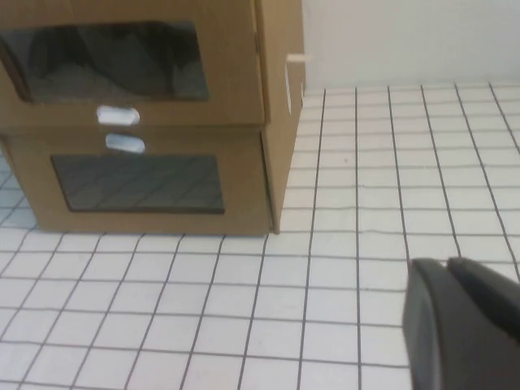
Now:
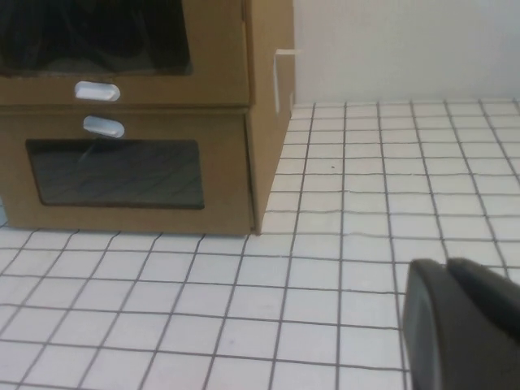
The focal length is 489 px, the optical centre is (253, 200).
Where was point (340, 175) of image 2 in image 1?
[353, 168]
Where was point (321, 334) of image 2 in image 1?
[342, 333]
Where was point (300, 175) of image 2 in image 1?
[314, 169]
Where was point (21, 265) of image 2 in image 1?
[56, 268]
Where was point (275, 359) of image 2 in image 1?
[302, 359]
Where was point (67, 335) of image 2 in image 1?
[108, 338]
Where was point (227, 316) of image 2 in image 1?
[253, 317]
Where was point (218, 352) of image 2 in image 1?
[248, 352]
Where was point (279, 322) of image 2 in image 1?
[303, 322]
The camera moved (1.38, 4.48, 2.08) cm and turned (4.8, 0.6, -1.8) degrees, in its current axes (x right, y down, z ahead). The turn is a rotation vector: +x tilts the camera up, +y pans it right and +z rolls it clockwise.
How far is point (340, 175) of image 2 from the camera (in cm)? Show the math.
In image 1: (353, 168)
Lens distortion: small
Corrected for the turn = (353, 168) rotated by (-4.8, -0.6, 1.8) degrees = (348, 212)
Parallax in y = 212 - 175 = 37 px
Pixels from centre = 212 - 200 = 12 px
Depth = (focal length × move down - pixels from centre × move ahead) / parallax = (489 × 4.48 - 12 × 2.08) / 37 = (2190.72 - 24.96) / 37 = 2165.76 / 37 = 58.5 cm
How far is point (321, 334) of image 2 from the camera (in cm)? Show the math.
In image 1: (342, 333)
Lens distortion: small
Corrected for the turn = (342, 333) rotated by (-4.8, -0.6, 1.8) degrees = (334, 381)
Parallax in y = 381 - 334 = 47 px
Pixels from centre = 381 - 200 = 181 px
Depth = (focal length × move down - pixels from centre × move ahead) / parallax = (489 × 4.48 - 181 × 2.08) / 47 = (2190.72 - 376.48) / 47 = 1814.24 / 47 = 38.6 cm
